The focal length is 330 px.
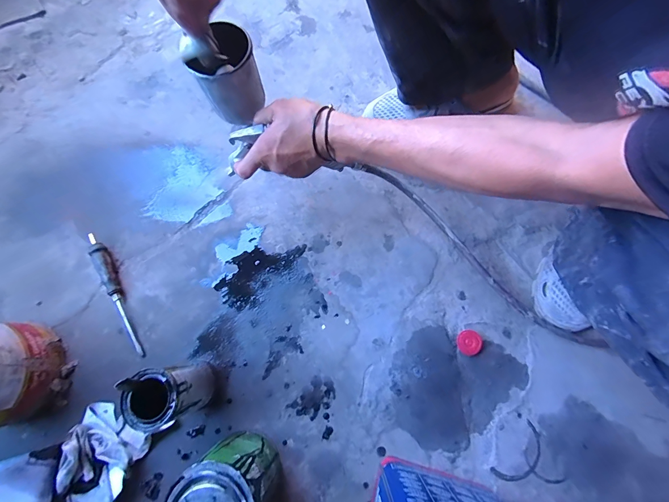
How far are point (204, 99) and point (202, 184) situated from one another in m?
0.189

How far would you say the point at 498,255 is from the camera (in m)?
0.571

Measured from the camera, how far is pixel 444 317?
1.781 feet

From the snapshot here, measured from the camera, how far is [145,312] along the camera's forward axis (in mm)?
572

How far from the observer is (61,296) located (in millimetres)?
593

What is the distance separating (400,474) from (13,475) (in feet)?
1.827

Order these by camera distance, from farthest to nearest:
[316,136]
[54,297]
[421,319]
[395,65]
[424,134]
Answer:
[54,297] > [421,319] > [395,65] > [316,136] > [424,134]

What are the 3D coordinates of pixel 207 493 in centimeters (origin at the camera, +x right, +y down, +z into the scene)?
(-14.0, 26.8, 36.6)

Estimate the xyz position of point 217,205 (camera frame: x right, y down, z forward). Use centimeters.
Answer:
(-21.8, -8.5, 61.3)

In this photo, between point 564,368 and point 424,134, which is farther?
point 564,368

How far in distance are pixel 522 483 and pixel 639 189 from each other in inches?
18.32

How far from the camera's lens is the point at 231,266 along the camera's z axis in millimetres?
580

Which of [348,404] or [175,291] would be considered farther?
[175,291]

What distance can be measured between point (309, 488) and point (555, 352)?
43.3 cm

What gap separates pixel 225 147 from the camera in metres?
0.641

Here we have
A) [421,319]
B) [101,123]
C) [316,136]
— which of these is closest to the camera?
[316,136]

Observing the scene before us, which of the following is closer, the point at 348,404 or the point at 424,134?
the point at 424,134

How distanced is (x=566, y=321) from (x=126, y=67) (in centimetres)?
96.6

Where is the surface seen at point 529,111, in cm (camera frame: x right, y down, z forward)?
(37.7, -27.0, 63.8)

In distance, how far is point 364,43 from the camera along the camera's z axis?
676 millimetres

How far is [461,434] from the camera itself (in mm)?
501

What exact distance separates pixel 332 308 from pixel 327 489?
0.869 ft

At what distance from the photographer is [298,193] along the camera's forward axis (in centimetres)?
60.5
